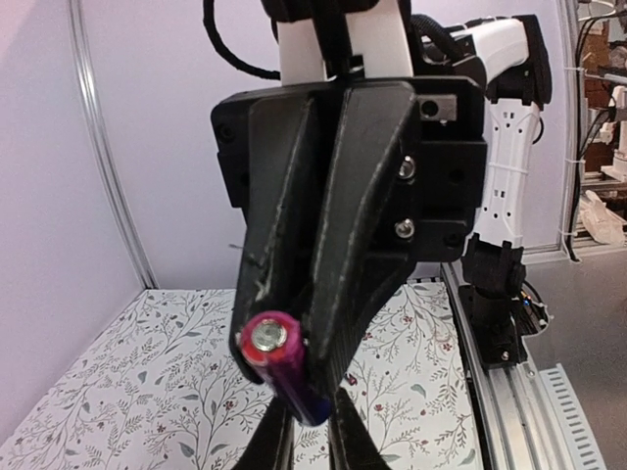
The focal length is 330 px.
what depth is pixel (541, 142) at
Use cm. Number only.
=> 53
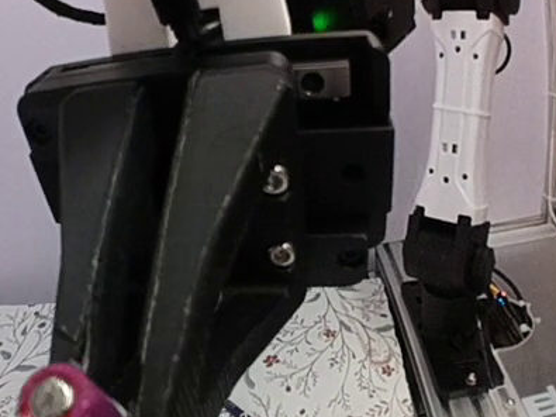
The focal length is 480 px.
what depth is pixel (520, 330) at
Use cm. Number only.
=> 49
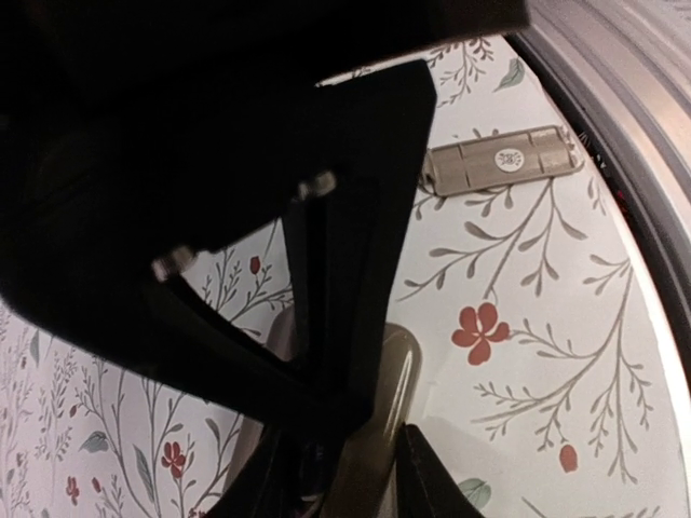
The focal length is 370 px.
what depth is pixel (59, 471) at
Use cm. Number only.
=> 15
